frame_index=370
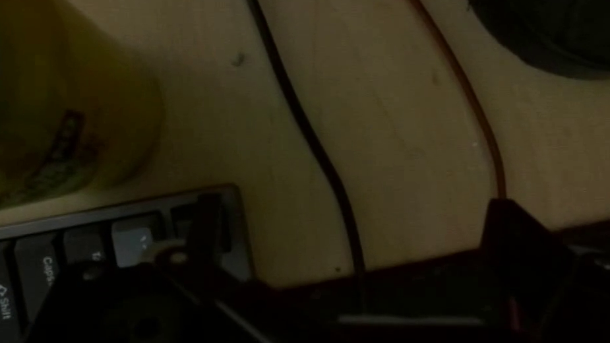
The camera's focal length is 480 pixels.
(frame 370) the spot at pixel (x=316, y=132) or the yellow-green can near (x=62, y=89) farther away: The spot at pixel (x=316, y=132).
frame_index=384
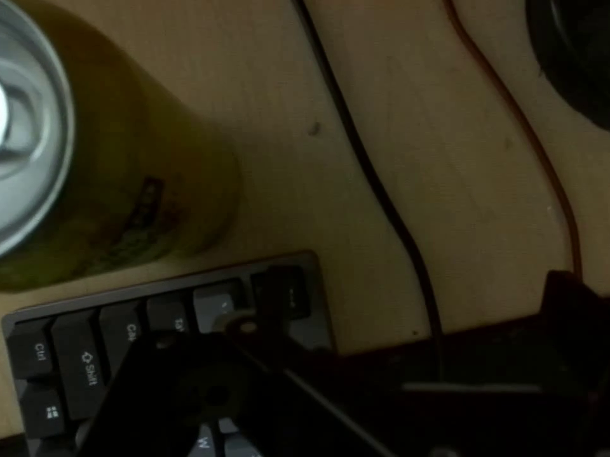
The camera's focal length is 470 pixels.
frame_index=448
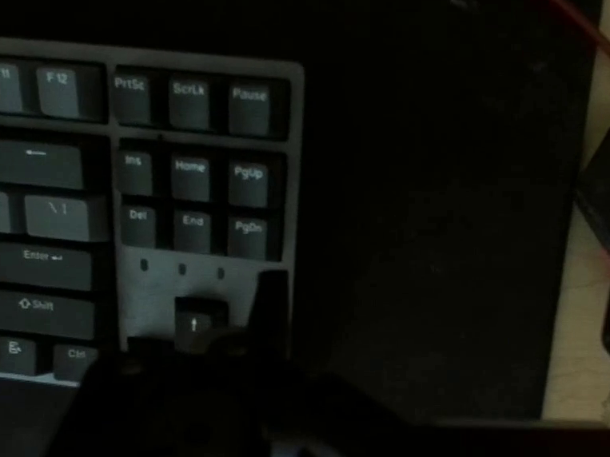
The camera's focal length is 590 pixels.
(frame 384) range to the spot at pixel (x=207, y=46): 204 millimetres.
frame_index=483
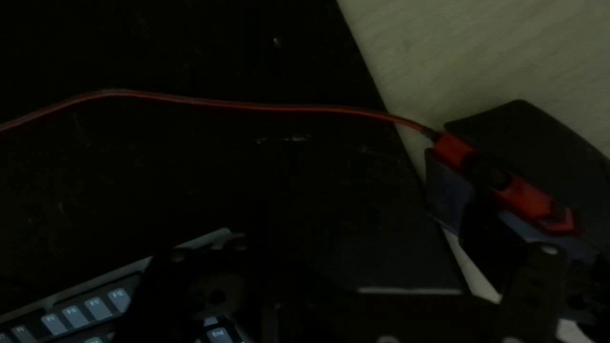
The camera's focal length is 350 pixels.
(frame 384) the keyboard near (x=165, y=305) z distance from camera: 177 millimetres.
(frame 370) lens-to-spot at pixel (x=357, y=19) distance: 206 millimetres.
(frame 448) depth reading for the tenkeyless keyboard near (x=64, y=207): 197 millimetres.
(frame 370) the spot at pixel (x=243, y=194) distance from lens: 206 millimetres.
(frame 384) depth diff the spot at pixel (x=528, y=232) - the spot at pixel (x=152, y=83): 81 millimetres.
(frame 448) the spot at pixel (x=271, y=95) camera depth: 177 millimetres.
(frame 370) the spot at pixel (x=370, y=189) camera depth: 212 millimetres.
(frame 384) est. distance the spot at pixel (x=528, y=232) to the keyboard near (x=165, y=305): 153 millimetres.
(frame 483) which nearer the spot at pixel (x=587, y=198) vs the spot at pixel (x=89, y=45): The spot at pixel (x=587, y=198).
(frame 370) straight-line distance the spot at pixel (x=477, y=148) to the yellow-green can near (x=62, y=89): 172 millimetres.
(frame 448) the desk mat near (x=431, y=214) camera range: 219 millimetres.
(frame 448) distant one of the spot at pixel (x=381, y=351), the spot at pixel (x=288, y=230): The spot at pixel (x=381, y=351).
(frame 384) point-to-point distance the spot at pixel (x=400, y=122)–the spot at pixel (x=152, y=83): 114 millimetres.
